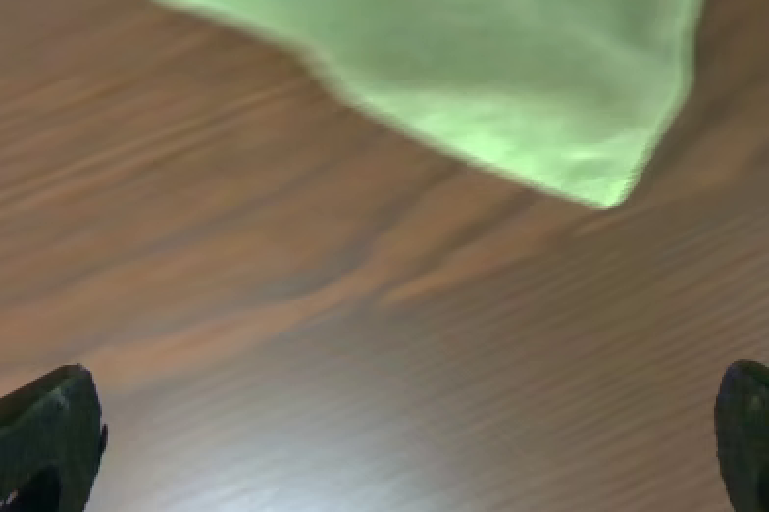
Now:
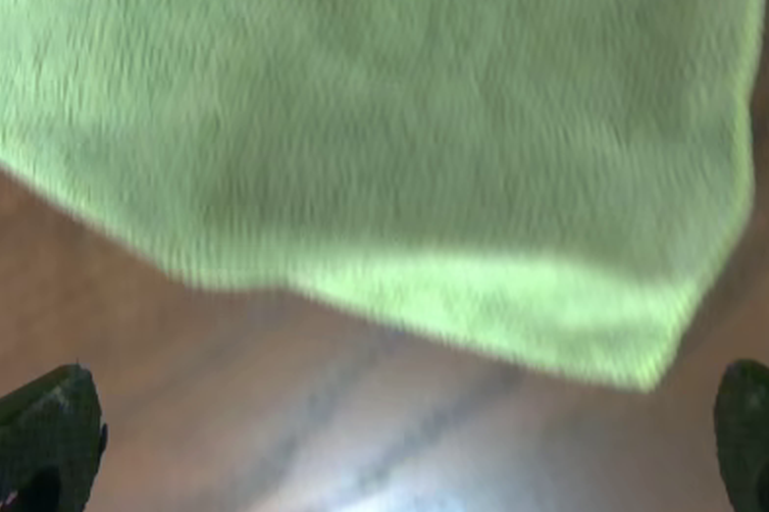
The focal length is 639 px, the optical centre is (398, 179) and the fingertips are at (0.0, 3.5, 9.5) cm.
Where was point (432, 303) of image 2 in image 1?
[481, 138]
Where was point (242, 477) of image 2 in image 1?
[324, 263]
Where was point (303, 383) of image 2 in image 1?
[376, 197]
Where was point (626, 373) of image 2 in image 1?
[601, 192]
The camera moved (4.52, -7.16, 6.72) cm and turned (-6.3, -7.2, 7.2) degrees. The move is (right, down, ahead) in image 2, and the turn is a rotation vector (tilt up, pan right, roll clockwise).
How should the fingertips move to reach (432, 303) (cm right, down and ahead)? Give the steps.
Match in image 1: (481, 138)
Lens distortion: small
Corrected for the turn = (481, 138) rotated by (6.3, 7.2, -7.2) degrees = (556, 49)
Disparity in y = 49 − 303 = -254 px
Pixels from centre = 49 − 179 = -130 px
Depth = (focal length × move down − pixels from centre × move ahead) ÷ disparity = (639 × (-7.16) − (-130) × 6.72) ÷ (-254) = (-4575.24 − (-873.6)) ÷ (-254) = -3701.64 ÷ (-254) = 14.6 cm
Right of the camera = (x − centre x) × depth ÷ focal length = (432 − 398) × 14.6 ÷ 639 = 0.8 cm
Down from the camera = (y − centre y) × depth ÷ focal length = (303 − 179) × 14.6 ÷ 639 = 2.8 cm
Offset = (right, down, depth) − fingertips = (0.8, 2.8, 14.6) − (0.0, 3.5, 9.5) = (0.8, -0.7, 5.1) cm
Between the fingers? no
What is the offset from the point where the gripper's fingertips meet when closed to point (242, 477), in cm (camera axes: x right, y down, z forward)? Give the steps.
Match in image 1: (324, 263)
Lens distortion: small
Corrected for the turn = (324, 263) rotated by (6.3, 7.2, -7.2) degrees = (411, 196)
Disparity in y = 196 − 477 = -281 px
Pixels from centre = 196 − 179 = 17 px
Depth = (focal length × move down − pixels from centre × move ahead) ÷ disparity = (639 × (-7.16) − 17 × 6.72) ÷ (-281) = (-4575.24 − 114.24) ÷ (-281) = -4689.48 ÷ (-281) = 16.7 cm
Right of the camera = (x − centre x) × depth ÷ focal length = (242 − 398) × 16.7 ÷ 639 = -4.1 cm
Down from the camera = (y − centre y) × depth ÷ focal length = (477 − 179) × 16.7 ÷ 639 = 7.8 cm
Offset = (right, down, depth) − fingertips = (-4.1, 7.8, 16.7) − (0.0, 3.5, 9.5) = (-4.1, 4.3, 7.2) cm
Between the fingers? no
